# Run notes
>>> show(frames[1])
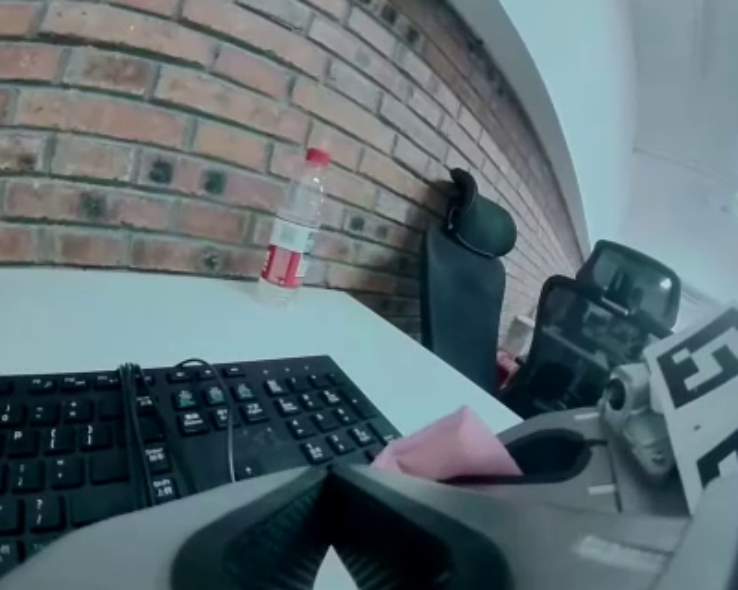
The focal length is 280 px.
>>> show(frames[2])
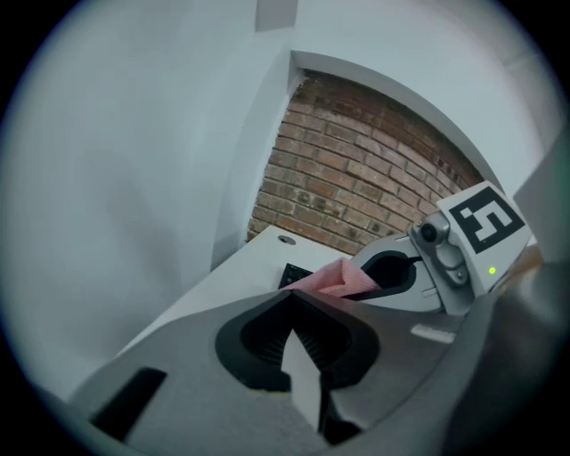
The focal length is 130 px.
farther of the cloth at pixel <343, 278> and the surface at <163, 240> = surface at <163, 240>
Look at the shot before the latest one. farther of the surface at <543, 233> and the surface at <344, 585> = surface at <543, 233>
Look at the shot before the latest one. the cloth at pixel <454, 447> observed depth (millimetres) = 140
